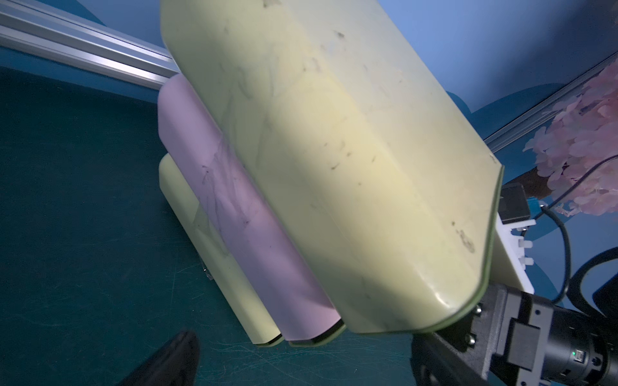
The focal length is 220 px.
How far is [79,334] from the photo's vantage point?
17.5cm

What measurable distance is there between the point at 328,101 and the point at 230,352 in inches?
9.50

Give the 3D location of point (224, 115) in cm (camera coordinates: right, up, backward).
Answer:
(-3.9, 3.9, -10.3)

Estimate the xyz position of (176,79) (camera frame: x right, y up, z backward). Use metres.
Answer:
(-0.086, 0.077, -0.142)

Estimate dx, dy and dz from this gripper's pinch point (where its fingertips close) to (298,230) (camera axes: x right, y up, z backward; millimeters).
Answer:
(-4, 39, -1)

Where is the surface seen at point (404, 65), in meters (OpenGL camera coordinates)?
(0.065, 0.086, -0.143)

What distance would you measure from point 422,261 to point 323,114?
0.061 metres

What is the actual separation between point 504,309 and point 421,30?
351 millimetres

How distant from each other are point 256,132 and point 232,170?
45 mm

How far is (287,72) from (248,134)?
0.097 feet

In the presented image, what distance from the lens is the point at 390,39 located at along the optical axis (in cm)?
15.0

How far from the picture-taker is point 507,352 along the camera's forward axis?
5.48 inches

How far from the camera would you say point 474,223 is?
3.81 inches

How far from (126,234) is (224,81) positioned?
20.9 cm

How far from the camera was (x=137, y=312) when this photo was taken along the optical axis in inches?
7.81

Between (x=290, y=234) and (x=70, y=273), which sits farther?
(x=70, y=273)

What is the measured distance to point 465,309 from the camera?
7.7 cm

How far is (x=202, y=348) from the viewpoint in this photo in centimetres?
21.0

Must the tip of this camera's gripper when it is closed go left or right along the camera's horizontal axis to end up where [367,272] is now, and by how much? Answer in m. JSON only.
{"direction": "right", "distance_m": 0.023}

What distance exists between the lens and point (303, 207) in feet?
0.297

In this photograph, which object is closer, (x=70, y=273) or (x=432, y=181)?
(x=432, y=181)

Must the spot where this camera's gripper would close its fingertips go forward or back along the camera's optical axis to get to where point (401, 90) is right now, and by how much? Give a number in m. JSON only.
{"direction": "forward", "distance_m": 0.021}

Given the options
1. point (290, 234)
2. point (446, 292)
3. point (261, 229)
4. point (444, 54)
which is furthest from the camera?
point (444, 54)

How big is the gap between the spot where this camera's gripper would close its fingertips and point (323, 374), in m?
0.212

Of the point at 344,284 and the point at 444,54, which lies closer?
the point at 344,284

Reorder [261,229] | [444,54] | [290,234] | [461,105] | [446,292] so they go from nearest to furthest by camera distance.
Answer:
[446,292], [290,234], [261,229], [444,54], [461,105]

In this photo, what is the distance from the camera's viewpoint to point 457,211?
0.092m
